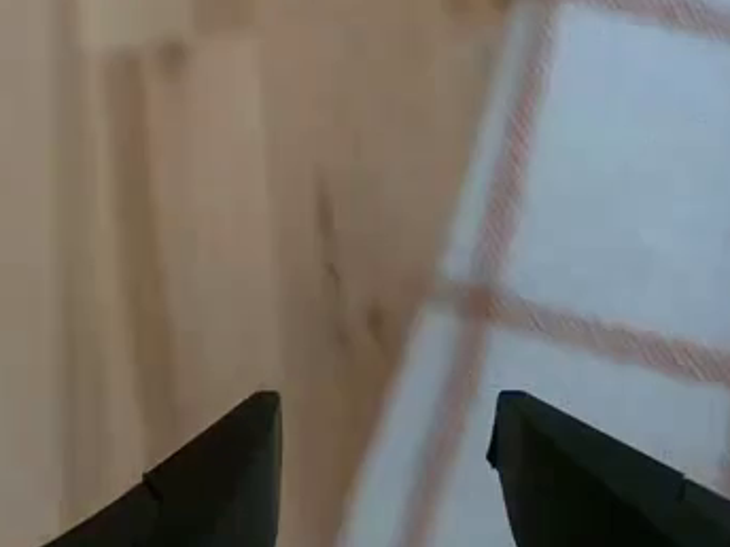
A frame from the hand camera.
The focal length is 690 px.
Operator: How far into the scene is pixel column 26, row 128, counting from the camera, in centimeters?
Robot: 17.0 cm.
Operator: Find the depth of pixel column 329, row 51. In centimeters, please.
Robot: 16.3 cm.
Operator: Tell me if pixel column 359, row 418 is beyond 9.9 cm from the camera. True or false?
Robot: True.
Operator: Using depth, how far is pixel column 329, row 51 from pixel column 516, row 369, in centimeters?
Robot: 8.4 cm.
